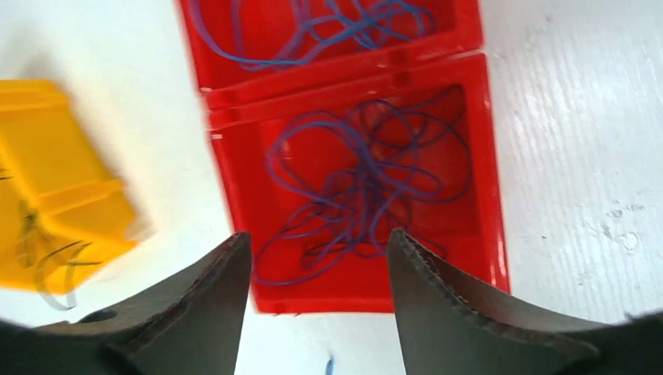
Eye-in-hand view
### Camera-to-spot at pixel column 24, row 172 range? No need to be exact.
28 cm.

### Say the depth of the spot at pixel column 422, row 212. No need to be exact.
27 cm.

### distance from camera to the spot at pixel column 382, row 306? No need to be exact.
21 cm.

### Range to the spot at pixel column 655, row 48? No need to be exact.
21 cm.

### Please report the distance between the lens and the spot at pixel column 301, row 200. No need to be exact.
29 cm.

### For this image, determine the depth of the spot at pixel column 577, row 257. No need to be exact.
25 cm.

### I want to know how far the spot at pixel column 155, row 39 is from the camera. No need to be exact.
31 cm.

